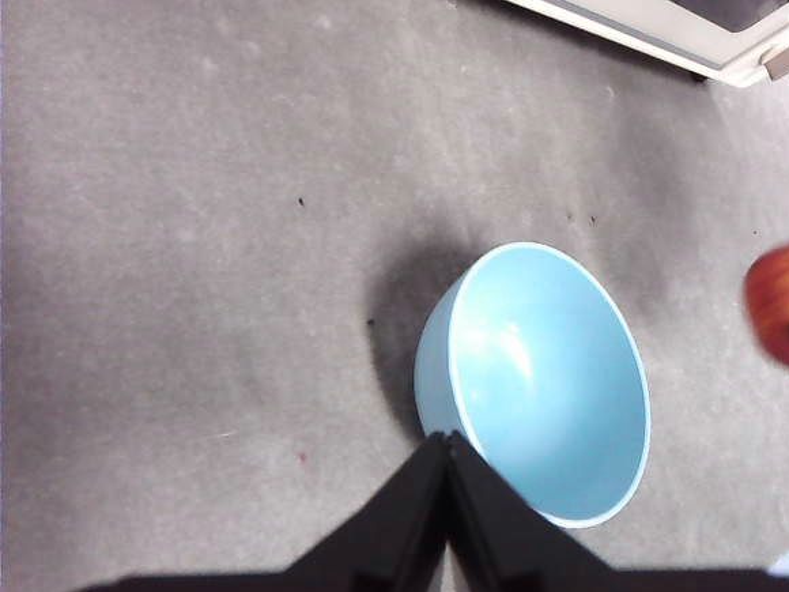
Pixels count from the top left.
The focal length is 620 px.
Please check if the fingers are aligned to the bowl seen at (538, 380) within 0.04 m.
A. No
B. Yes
A. No
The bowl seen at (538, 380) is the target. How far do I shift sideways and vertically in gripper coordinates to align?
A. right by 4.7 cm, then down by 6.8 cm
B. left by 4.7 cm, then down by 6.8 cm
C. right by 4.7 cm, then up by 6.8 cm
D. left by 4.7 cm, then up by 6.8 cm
A. right by 4.7 cm, then down by 6.8 cm
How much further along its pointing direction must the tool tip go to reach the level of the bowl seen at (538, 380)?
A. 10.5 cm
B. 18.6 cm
B. 18.6 cm
